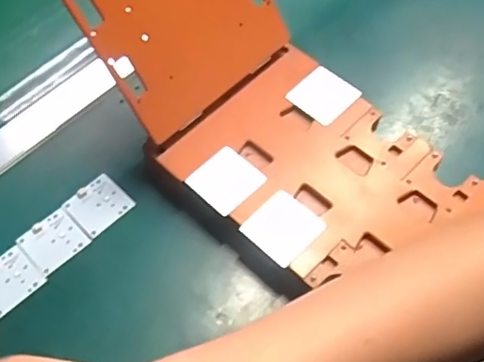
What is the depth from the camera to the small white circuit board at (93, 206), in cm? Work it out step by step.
Edges: (77, 224), (119, 186)
Real span parallel to the image plane ~ 4.9 cm
Span in pixels = sqrt((119 - 77)**2 + (224 - 186)**2) = 57 px
Focal length ~ 550 px
Depth = focal length * real span / span in pixels = 550 * 4.9 / 57 = 47.3 cm
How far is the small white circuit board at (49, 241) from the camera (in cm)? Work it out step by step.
Edges: (30, 260), (75, 222)
Real span parallel to the image plane ~ 4.9 cm
Span in pixels = sqrt((75 - 30)**2 + (260 - 222)**2) = 59 px
Depth = focal length * real span / span in pixels = 550 * 4.9 / 59 = 45.7 cm
